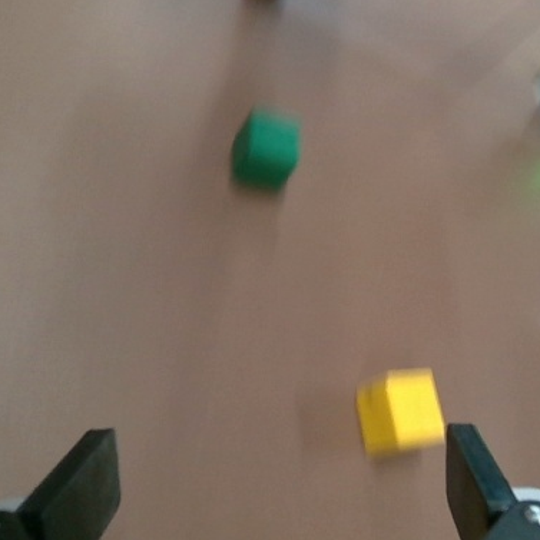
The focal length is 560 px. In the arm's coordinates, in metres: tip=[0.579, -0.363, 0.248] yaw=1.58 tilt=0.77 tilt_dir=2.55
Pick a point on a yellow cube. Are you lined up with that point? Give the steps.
Yellow cube: at (398, 410)
Spot straight below the gripper: (120, 499)
Offset right in the picture ≈ 0.199 m
Offset up in the picture ≈ 0.065 m
Picture right, in the arm's axes = (cos(yaw), sin(yaw)) = (cos(1.58), sin(1.58)) = (-0.009, 1.000)
Picture up, in the arm's axes = (-sin(yaw), cos(yaw)) = (-1.000, -0.009)
Move = offset right × picture right + offset up × picture up = 0.199 × (-0.009, 1.000) + 0.065 × (-1.000, -0.009) = (-0.067, 0.198) m
Goal = tip + move = (0.579, -0.363) + (-0.067, 0.198) = (0.512, -0.165) m
Length of the move = √((-0.067)² + 0.198²) = 0.209 m
Lined up (within 0.02 m)? 0.209 ≥ 0.02, so no
